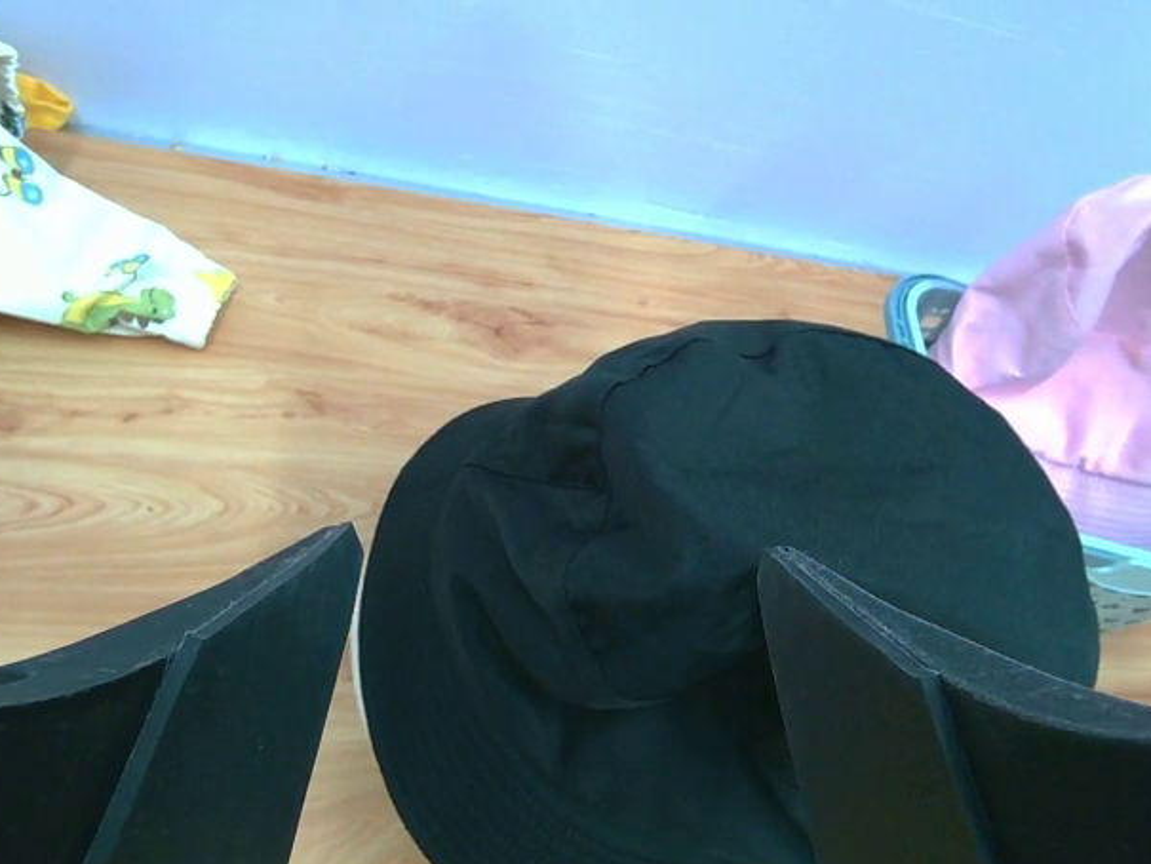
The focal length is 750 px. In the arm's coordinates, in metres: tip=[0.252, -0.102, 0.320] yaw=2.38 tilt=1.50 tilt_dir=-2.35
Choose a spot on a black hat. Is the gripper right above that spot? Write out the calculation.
Black hat: at (564, 684)
Where the gripper would land: (456, 735)
Gap right in the image ≈ 0.022 m
Gap up in the image ≈ 0.002 m
Image right, in the arm's axes = (cos(yaw), sin(yaw)) = (cos(2.38), sin(2.38)) = (-0.724, 0.690)
Image up, in the arm's axes = (-sin(yaw), cos(yaw)) = (-0.690, -0.724)
Move = gap right × image right + gap up × image up = 0.022 × (-0.724, 0.690) + 0.002 × (-0.690, -0.724) = (-0.017, 0.014) m
Goal = tip + move = (0.252, -0.102) + (-0.017, 0.014) = (0.235, -0.088) m
Distance to move = √((-0.017)² + 0.014²) = 0.022 m
Lined up (within 0.02 m)? 0.022 ≥ 0.02, so no
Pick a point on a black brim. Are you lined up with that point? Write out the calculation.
Black brim: at (508, 842)
Where the gripper would land: (456, 735)
Gap right in the image ≈ 0.025 m
Gap up in the image ≈ -0.029 m
Image right, in the arm's axes = (cos(yaw), sin(yaw)) = (cos(2.38), sin(2.38)) = (-0.724, 0.690)
Image up, in the arm's axes = (-sin(yaw), cos(yaw)) = (-0.690, -0.724)
Move = gap right × image right + gap up × image up = 0.025 × (-0.724, 0.690) + (-0.029) × (-0.690, -0.724) = (0.002, 0.038) m
Goal = tip + move = (0.252, -0.102) + (0.002, 0.038) = (0.254, -0.064) m
Distance to move = √(0.002² + 0.038²) = 0.038 m
Lined up (within 0.02 m)? 0.038 ≥ 0.02, so no
